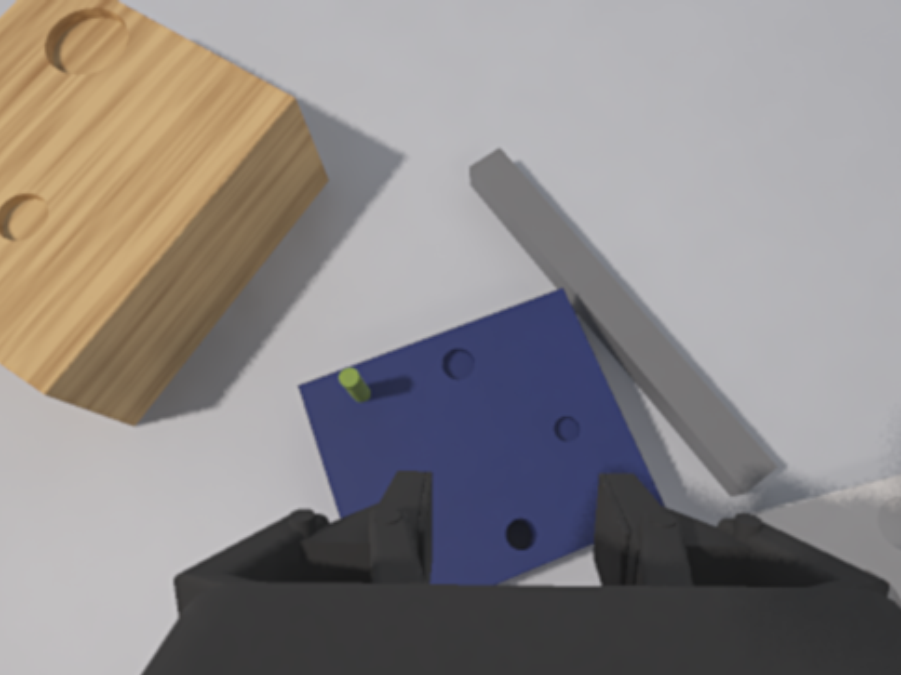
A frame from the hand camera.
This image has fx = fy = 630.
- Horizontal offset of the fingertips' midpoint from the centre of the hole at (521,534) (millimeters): 7
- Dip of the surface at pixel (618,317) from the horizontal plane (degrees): 0
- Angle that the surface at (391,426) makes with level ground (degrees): 0
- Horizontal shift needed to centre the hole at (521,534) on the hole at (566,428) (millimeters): 40
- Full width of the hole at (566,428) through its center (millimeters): 9
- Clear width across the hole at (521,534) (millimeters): 11
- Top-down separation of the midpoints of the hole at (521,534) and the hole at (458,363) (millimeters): 64
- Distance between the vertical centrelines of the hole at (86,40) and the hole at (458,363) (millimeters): 185
